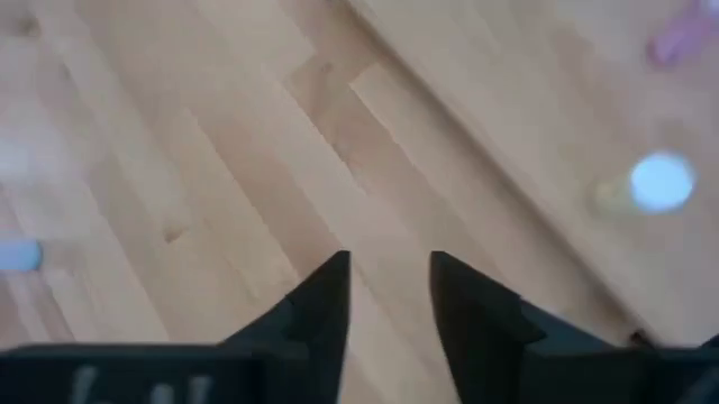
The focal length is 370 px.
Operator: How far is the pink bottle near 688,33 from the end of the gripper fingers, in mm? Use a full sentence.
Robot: Right now, the pink bottle near 688,33 is 251 mm from the gripper tips.
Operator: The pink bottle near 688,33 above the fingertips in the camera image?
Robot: Yes.
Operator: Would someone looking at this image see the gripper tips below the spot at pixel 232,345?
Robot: No.
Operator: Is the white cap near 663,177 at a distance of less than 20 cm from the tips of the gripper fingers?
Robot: Yes.
